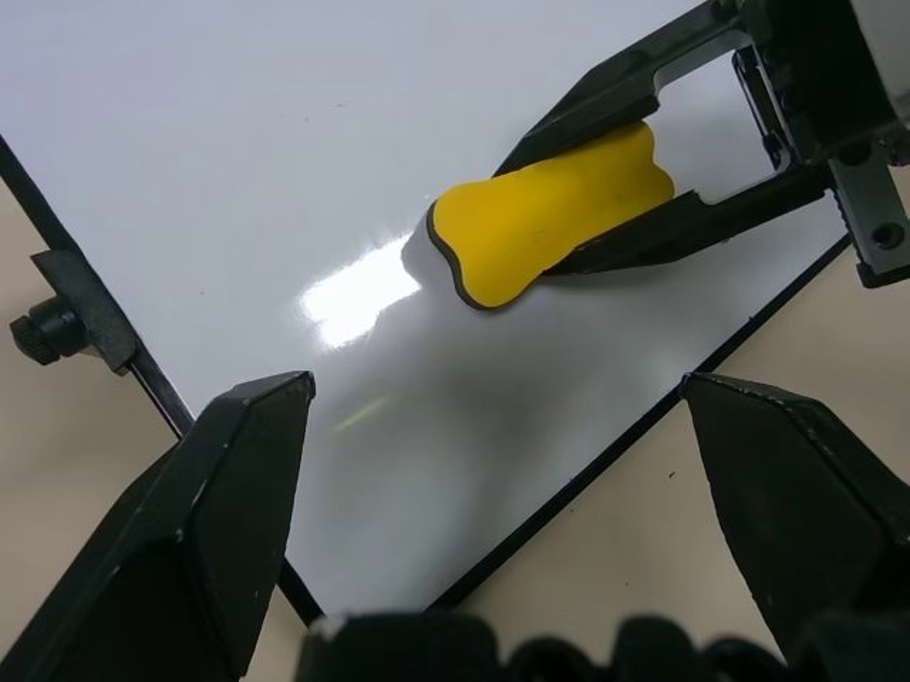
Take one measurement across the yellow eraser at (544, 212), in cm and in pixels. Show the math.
Real span ≈ 6.3 cm
Edges: (448, 261), (651, 159)
Span in pixels = sqrt((651 - 448)^2 + (261 - 159)^2) = 227 px
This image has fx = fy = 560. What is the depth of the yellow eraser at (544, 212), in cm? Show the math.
Depth = focal length * real span / span in pixels = 560 * 6.3 / 227 = 15.5 cm
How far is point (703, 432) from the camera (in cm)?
9.7
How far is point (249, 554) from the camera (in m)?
0.07
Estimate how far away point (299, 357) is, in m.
0.14
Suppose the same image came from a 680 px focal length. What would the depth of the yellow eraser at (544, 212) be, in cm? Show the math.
Depth = focal length * real span / span in pixels = 680 * 6.3 / 227 = 18.9 cm
